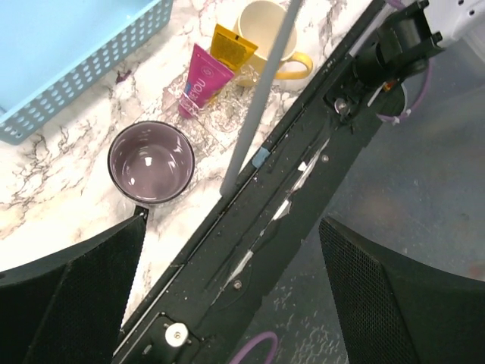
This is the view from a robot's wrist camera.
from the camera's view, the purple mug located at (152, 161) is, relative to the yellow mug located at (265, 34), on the left.
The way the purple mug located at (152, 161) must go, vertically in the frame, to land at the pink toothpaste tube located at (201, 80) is up.
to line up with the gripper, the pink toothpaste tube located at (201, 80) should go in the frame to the right.
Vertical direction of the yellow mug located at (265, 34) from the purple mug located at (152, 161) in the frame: up
